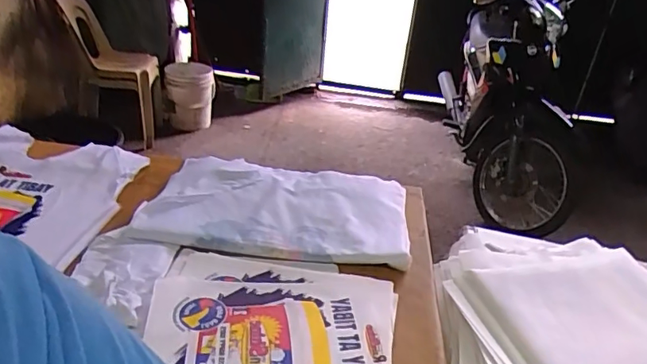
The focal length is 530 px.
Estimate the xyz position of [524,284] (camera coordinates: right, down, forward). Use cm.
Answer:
(35.5, 18.2, 93.5)

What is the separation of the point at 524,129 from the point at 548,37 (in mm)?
475

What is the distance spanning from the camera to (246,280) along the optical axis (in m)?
0.955

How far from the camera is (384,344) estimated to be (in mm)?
842

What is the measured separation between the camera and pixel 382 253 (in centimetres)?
101.6

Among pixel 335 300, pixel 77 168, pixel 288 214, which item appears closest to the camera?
pixel 335 300

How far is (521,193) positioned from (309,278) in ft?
5.982

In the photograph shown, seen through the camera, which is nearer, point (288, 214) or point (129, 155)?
point (288, 214)

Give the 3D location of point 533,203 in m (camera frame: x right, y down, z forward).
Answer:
(0.980, 0.102, 2.464)

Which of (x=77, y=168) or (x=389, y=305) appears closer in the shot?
(x=389, y=305)

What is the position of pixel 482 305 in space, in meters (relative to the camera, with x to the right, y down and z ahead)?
(0.273, 0.213, 0.909)

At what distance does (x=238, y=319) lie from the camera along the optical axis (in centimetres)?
86.9

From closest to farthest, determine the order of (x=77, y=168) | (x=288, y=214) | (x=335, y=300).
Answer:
(x=335, y=300), (x=288, y=214), (x=77, y=168)

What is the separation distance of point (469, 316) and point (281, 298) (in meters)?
0.320

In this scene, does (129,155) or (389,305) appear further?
(129,155)

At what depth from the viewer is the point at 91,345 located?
222mm

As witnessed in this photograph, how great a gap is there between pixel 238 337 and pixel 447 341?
0.347 metres

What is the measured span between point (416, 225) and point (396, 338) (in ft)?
1.097

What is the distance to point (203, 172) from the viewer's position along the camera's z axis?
4.160ft

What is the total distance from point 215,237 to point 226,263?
6.8cm

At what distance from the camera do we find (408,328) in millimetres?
886

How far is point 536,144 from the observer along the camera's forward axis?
7.847 ft

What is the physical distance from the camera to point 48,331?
8.16 inches
